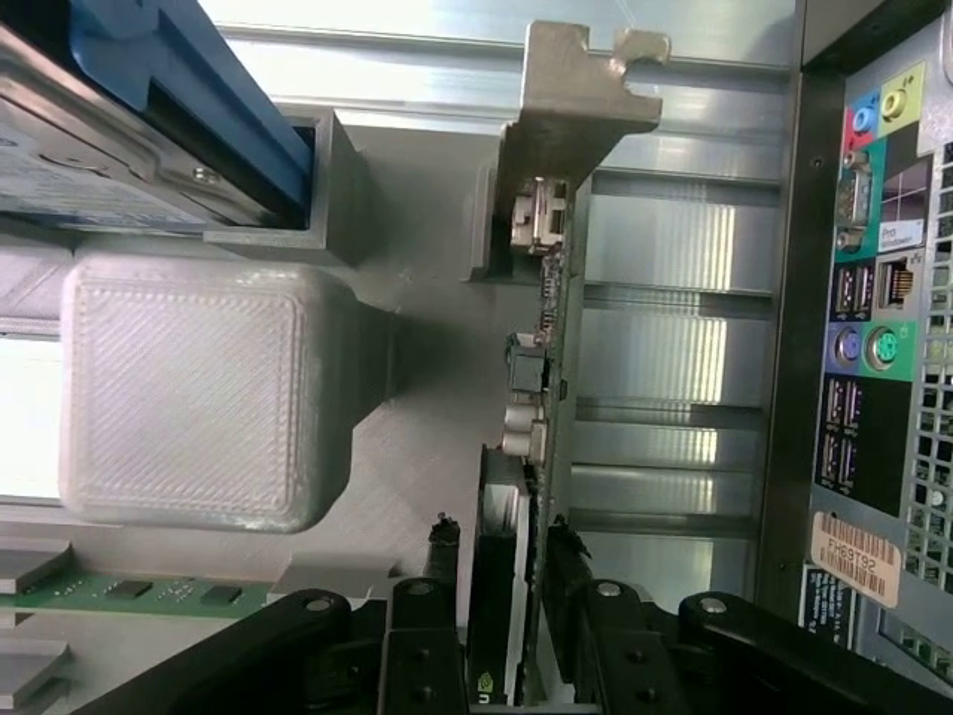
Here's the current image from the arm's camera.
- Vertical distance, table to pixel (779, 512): 16 millimetres
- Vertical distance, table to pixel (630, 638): 119 millimetres
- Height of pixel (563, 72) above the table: 123 millimetres
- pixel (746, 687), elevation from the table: 116 millimetres
